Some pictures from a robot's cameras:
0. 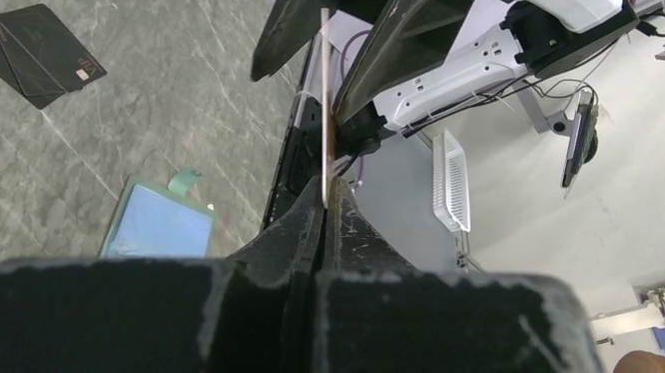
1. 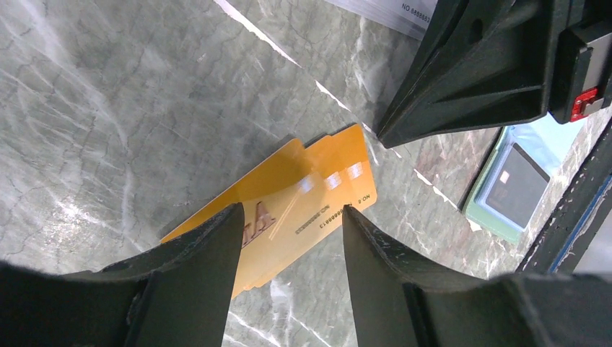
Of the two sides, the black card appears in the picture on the right.
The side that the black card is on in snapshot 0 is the left.
